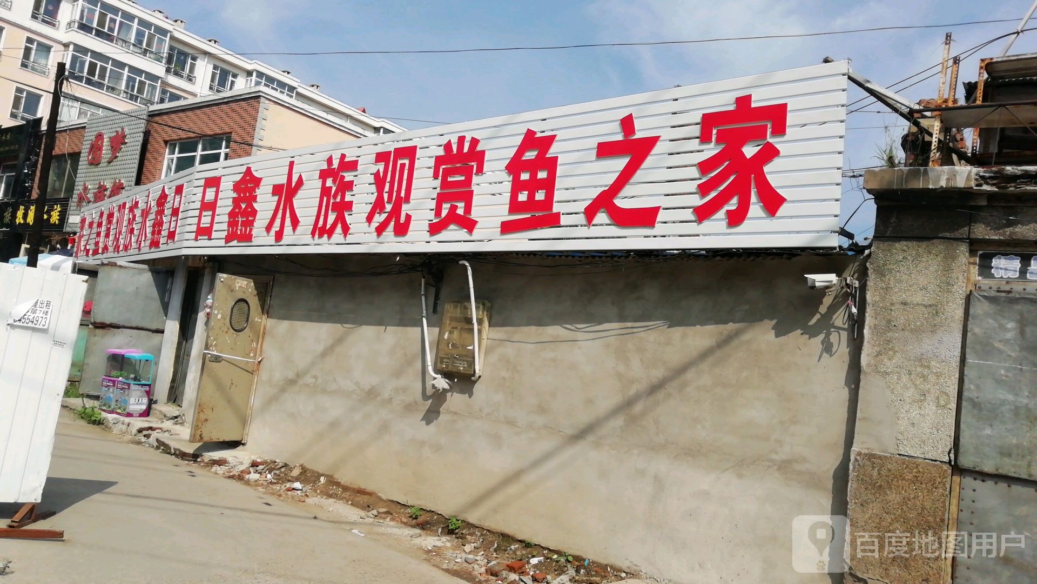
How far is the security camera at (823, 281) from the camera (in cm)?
560.5
